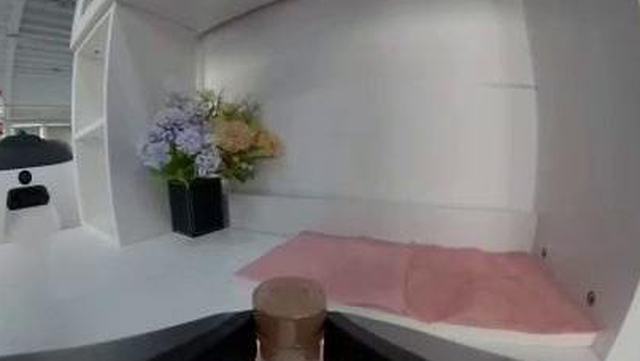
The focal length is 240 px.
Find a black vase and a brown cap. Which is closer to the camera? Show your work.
Black vase: pixel (197, 204), depth ≈ 47.6 cm
Brown cap: pixel (289, 307), depth ≈ 9.1 cm
Depths: 9.1 < 47.6
Closer to the camera: brown cap
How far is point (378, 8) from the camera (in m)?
0.345
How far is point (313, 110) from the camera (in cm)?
43.7
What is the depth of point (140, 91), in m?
0.420
